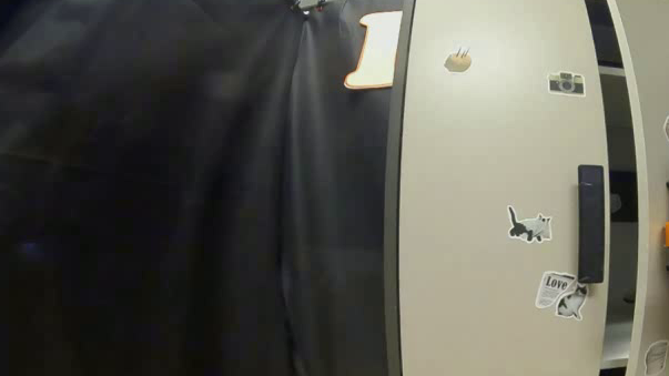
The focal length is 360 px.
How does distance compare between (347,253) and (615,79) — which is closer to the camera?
(615,79)

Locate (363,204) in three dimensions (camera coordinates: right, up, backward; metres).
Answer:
(0.068, -0.045, -0.843)

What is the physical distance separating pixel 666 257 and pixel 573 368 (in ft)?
0.611

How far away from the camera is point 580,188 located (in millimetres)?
293

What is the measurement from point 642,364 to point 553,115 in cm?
32.9

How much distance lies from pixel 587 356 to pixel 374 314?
56.2 cm

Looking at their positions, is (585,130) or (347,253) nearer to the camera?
(585,130)

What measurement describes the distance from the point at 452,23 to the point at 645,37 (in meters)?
0.248

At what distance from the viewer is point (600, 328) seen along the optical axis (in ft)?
0.910

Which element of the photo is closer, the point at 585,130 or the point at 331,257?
the point at 585,130

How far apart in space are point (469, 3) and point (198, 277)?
68.6 centimetres

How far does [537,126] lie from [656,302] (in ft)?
0.835

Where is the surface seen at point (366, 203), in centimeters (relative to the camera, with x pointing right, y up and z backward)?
(7.6, -4.2, -84.1)

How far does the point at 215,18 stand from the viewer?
26.45 inches

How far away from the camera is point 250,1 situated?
0.779 m

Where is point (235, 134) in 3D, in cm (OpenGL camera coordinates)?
(-23.2, 13.7, -78.5)

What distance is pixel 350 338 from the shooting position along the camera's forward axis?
0.807 m

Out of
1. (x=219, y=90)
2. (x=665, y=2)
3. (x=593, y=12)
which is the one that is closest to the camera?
(x=665, y=2)

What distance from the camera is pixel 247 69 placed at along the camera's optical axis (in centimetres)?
81.2

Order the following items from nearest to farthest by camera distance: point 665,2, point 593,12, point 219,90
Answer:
1. point 665,2
2. point 593,12
3. point 219,90

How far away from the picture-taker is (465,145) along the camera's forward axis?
376 millimetres

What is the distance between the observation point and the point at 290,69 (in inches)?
39.21

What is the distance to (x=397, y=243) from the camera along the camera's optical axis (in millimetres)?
385
